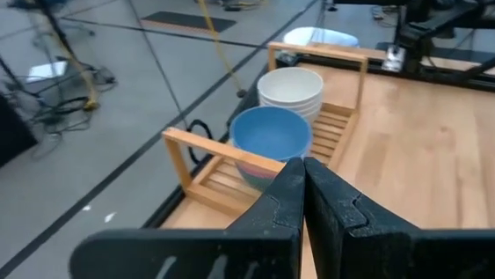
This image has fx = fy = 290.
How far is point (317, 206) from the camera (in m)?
0.082
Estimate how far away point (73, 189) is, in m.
1.679
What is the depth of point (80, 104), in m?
2.357
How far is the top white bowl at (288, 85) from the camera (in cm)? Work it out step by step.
Physical span ≈ 15.1 cm
Edges: (257, 88), (322, 84)
Span in the image = √((322 − 257)² + (88 − 84)²) = 65 px
Distance from the camera = focal length × physical span ÷ span in the image = 290 × 15.1 ÷ 65 = 67.4 cm
